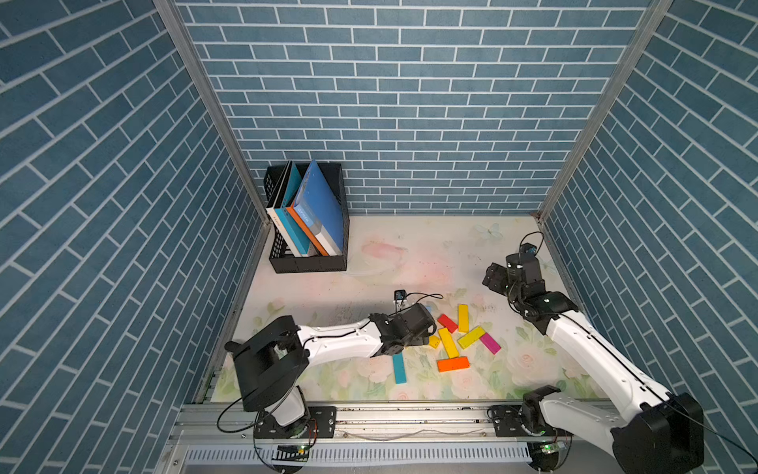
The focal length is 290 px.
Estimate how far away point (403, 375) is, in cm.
82.6
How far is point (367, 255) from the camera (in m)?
1.11
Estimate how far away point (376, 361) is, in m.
0.86
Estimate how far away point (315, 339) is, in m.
0.48
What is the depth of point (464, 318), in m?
0.94
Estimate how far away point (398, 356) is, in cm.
86.2
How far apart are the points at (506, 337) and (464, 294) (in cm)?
18.7
